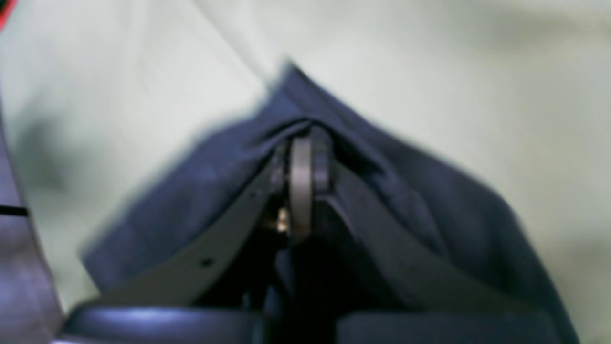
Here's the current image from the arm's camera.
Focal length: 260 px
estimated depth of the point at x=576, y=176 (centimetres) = 12.1
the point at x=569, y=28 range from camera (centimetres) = 13.2
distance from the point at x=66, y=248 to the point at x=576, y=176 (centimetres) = 32.4
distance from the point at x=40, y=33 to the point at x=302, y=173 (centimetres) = 34.4
